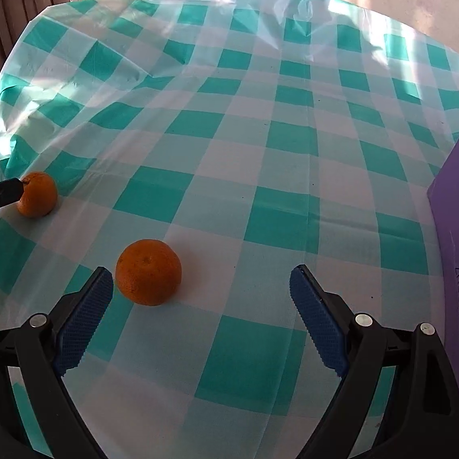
Operator: If this photo were placed immediately to the right of another photo, would the small orange at <148, 268> be closer to the join than to this photo's outer edge?
Robot: yes
Operator: Is a left pan the correct fix for the small orange at <148, 268> being off-centre?
Robot: yes
